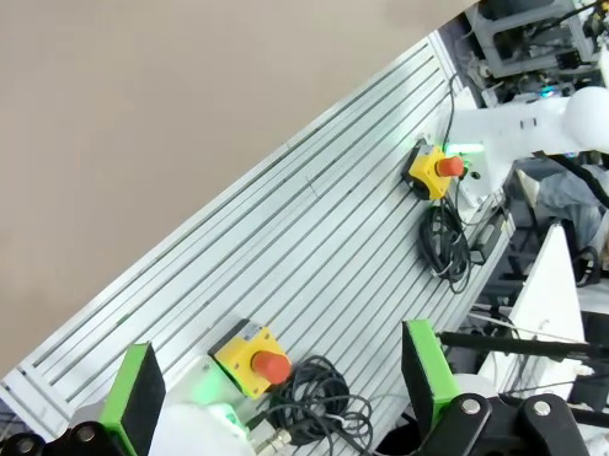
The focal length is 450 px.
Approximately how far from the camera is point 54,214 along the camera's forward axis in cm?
34.3

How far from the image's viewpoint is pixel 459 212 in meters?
0.94

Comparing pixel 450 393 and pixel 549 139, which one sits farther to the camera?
pixel 549 139

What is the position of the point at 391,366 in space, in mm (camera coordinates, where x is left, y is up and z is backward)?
(-172, -269, -831)

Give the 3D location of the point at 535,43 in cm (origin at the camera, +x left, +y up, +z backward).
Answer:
(-158.1, 122.2, -256.1)

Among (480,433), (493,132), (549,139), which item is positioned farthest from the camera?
(493,132)

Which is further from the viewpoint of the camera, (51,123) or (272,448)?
(272,448)

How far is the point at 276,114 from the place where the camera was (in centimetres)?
48.8

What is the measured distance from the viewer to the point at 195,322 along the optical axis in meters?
0.58

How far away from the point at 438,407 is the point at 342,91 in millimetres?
501

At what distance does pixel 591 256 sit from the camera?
2221 mm

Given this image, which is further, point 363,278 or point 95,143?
point 363,278

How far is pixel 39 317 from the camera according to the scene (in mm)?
333

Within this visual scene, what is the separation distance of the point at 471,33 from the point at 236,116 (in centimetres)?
274.6

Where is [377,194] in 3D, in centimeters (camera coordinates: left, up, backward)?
(-13.1, 5.9, -79.4)

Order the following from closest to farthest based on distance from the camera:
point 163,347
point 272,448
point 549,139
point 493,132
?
point 163,347 → point 272,448 → point 549,139 → point 493,132

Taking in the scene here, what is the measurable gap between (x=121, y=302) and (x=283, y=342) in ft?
0.85

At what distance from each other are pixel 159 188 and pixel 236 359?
26.0 centimetres

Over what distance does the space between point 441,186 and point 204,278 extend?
0.47 meters

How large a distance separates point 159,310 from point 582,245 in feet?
8.37

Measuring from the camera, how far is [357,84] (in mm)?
571

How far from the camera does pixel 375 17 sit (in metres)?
0.60

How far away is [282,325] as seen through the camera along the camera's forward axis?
669 millimetres
